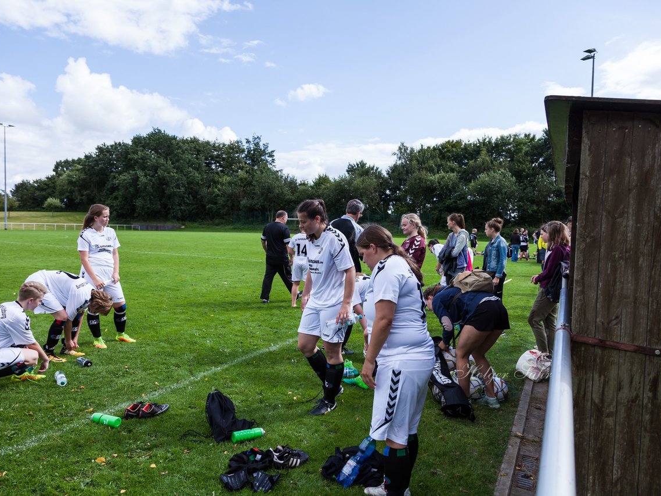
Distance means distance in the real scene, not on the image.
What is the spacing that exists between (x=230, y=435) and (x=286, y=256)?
20.9 ft

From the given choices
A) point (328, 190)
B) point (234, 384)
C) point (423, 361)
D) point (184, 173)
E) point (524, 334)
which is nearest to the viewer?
point (423, 361)

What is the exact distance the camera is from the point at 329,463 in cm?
366

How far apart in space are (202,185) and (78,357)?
214 feet

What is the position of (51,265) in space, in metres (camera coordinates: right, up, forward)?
(-9.87, -0.63, 15.96)

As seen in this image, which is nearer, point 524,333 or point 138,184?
point 524,333

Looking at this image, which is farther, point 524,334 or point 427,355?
point 524,334

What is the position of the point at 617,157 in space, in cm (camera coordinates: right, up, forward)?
(198, 63, 324)

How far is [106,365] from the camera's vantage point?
6.01 metres

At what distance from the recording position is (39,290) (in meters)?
5.25

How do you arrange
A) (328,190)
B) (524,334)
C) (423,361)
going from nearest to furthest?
(423,361)
(524,334)
(328,190)

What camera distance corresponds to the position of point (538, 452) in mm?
4135

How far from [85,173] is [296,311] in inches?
3017

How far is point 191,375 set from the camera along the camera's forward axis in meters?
5.74

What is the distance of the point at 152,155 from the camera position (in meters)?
67.7

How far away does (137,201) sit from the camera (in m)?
64.7

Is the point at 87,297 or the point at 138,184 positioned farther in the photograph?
the point at 138,184

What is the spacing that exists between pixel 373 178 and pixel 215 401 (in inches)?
2069

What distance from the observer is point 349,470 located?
3526 millimetres

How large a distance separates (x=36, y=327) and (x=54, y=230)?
147ft

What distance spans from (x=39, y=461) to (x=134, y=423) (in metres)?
0.85

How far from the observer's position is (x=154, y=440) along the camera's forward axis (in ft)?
13.4

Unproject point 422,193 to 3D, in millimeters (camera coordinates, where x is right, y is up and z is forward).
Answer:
(10488, 6192, 52763)
